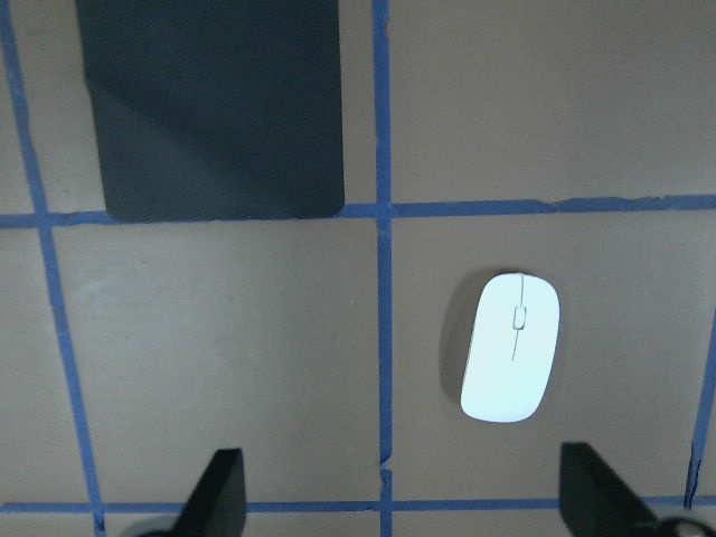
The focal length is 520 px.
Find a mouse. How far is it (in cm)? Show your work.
Pixel: (512, 344)
Edge pixels: (498, 422), (526, 274)
Span in the image = √((526 - 498)² + (422 - 274)²) = 151 px
True span ≈ 11.0 cm
Depth = focal length × true span / span in the image = 520 × 11.0 / 151 = 37.9 cm
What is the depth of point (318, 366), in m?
0.38
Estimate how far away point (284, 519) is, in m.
0.42
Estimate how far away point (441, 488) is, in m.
0.41
